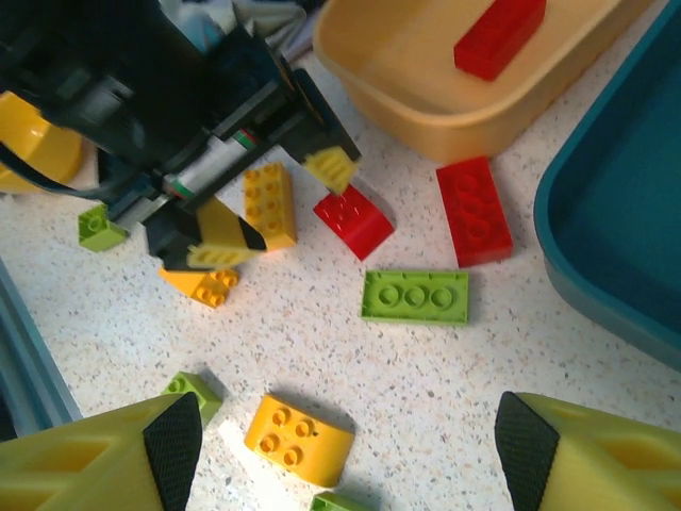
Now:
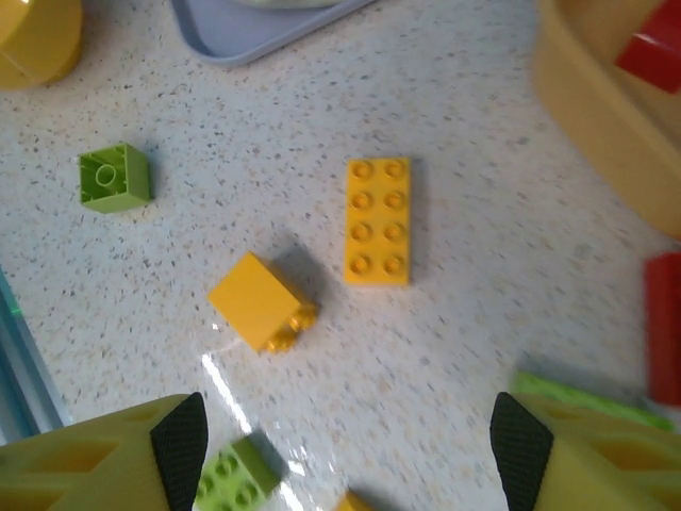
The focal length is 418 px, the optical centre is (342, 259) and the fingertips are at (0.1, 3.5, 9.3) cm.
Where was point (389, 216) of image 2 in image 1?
[270, 197]
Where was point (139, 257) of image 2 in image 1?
[121, 275]
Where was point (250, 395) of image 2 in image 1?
[198, 346]
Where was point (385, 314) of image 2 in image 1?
[283, 266]
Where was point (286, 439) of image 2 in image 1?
[224, 369]
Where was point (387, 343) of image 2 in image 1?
[286, 284]
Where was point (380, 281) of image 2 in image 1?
[275, 243]
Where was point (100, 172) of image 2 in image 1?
[91, 222]
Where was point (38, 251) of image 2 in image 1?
[53, 291]
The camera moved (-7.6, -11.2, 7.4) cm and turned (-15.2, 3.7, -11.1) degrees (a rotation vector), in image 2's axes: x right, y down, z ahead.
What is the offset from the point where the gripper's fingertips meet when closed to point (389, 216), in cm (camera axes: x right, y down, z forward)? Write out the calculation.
In image 1: (270, 197)
Lens distortion: small
Corrected for the turn = (270, 197) rotated by (15.2, -3.7, 11.1) degrees = (261, 58)
Disparity in y = 58 - 216 = -158 px
Pixels from centre = 58 - 259 = -201 px
Depth = (focal length * move down - pixels from centre * move ahead) / disparity = (418 * (-11.2) - (-201) * 7.4) / (-158) = (-4681.6 - (-1487.4)) / (-158) = -3194.2 / (-158) = 20.2 cm
Right of the camera = (x - centre x) * depth / focal length = (389 - 342) * 20.2 / 418 = 2.3 cm
Down from the camera = (y - centre y) * depth / focal length = (216 - 259) * 20.2 / 418 = -2.1 cm
Offset = (right, down, depth) - fingertips = (2.3, -2.1, 20.2) - (0.1, 3.5, 9.3) = (2.2, -5.6, 10.9) cm
Between the fingers? no
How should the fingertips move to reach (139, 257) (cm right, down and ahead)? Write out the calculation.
In image 1: (121, 275)
Lens distortion: small
Corrected for the turn = (121, 275) rotated by (15.2, -3.7, 11.1) degrees = (88, 112)
Disparity in y = 112 - 257 = -145 px
Pixels from centre = 112 - 259 = -147 px
Depth = (focal length * move down - pixels from centre * move ahead) / disparity = (418 * (-11.2) - (-147) * 7.4) / (-145) = (-4681.6 - (-1087.8)) / (-145) = -3593.8 / (-145) = 24.8 cm
Right of the camera = (x - centre x) * depth / focal length = (139 - 342) * 24.8 / 418 = -12.0 cm
Down from the camera = (y - centre y) * depth / focal length = (257 - 259) * 24.8 / 418 = -0.1 cm
Offset = (right, down, depth) - fingertips = (-12.0, -0.1, 24.8) - (0.1, 3.5, 9.3) = (-12.1, -3.6, 15.5) cm
Between the fingers? no
